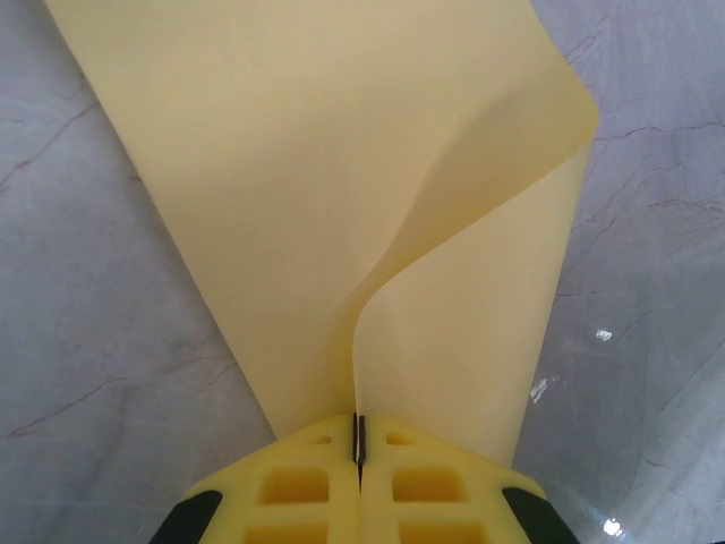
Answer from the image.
<question>Tell me: the surface at (665,329) or the paper located at (306,170), which is nearer the camera?</question>
<answer>The paper located at (306,170).</answer>
<question>Depth of the surface at (258,68) from the viewer? I need it in mm.</question>
<answer>Looks like 78 millimetres.</answer>
<question>Kindly provide the distance between the bench located at (91,340) and the surface at (40,376). I need it in mm.</question>
<answer>I get 9 millimetres.</answer>
<question>Is the bench located at (91,340) less than 30 millimetres away from where the picture was taken? Reply YES or NO.</question>
<answer>NO</answer>
